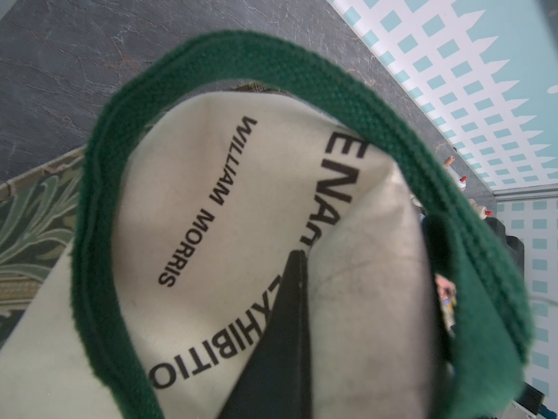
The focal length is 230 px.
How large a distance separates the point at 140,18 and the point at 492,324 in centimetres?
37.8

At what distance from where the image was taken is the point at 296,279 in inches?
2.97

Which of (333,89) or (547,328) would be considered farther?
(547,328)

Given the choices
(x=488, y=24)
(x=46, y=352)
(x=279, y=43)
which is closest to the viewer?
(x=279, y=43)

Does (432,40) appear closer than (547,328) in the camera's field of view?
Yes

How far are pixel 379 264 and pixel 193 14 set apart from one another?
36.6 centimetres

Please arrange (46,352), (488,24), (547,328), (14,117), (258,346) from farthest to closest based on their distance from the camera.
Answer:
1. (547,328)
2. (488,24)
3. (14,117)
4. (46,352)
5. (258,346)

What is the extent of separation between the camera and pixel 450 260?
0.064 m

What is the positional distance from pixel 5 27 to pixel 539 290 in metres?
1.199

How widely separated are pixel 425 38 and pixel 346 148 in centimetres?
52.9

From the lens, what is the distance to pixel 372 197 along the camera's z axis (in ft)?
0.236

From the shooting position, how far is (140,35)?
0.265 metres

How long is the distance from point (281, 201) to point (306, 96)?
4.0 cm

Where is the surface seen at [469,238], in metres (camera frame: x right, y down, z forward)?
(0.053, 0.008, 0.065)

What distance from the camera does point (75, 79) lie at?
9.28 inches

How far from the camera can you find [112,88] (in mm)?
249

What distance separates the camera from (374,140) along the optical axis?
8.0 centimetres

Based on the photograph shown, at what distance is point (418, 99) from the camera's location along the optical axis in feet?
1.863

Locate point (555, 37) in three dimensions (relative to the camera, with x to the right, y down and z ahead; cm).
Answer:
(47.7, -27.8, 38.8)

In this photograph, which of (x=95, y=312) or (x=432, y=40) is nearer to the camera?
(x=95, y=312)

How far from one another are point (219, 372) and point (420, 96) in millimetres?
669

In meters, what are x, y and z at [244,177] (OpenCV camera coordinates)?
(-0.015, -0.013, 0.105)

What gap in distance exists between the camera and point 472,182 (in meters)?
0.735
